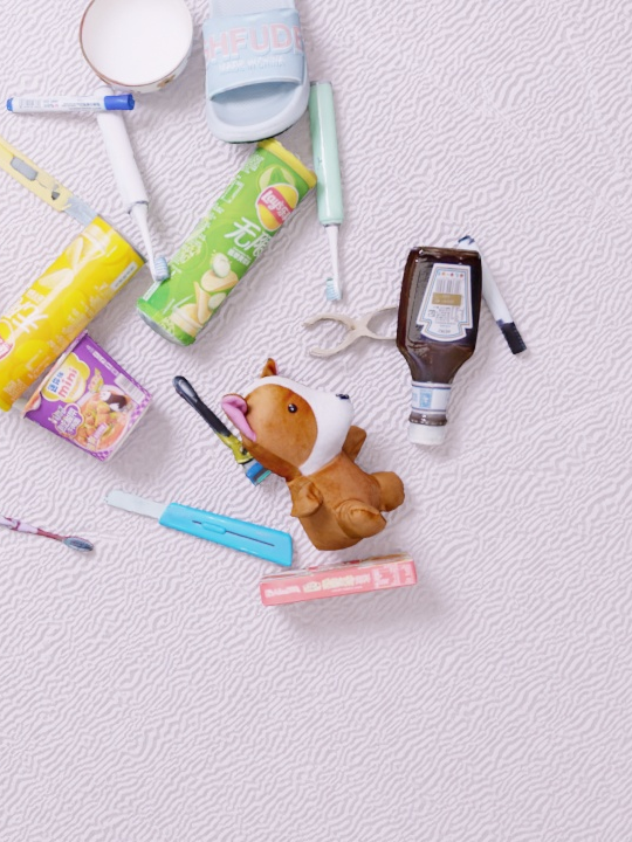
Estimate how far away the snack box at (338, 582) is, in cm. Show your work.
Edges: (260, 591), (415, 567)
True size parallel to the image plane ≈ 15.7 cm
Size in the image = √((415 − 260)² + (591 − 567)²) = 157 px
Focal length ≈ 1070 px
Distance = focal length × true size ÷ size in the image = 1070 × 15.7 ÷ 157 = 107.0 cm
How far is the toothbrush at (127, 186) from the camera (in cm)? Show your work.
Edges: (107, 110), (160, 281)
True size parallel to the image plane ≈ 18.0 cm
Size in the image = √((160 − 107)² + (281 − 110)²) = 179 px
Distance = focal length × true size ÷ size in the image = 1070 × 18.0 ÷ 179 = 107.6 cm
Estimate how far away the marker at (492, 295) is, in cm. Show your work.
Edges: (464, 235), (519, 353)
True size parallel to the image plane ≈ 13.1 cm
Size in the image = √((519 − 464)² + (353 − 235)²) = 130 px
Distance = focal length × true size ÷ size in the image = 1070 × 13.1 ÷ 130 = 107.8 cm
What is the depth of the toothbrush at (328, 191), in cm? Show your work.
Edges: (319, 81), (338, 301)
True size parallel to the image plane ≈ 22.4 cm
Size in the image = √((338 − 319)² + (301 − 81)²) = 221 px
Distance = focal length × true size ÷ size in the image = 1070 × 22.4 ÷ 221 = 108.5 cm
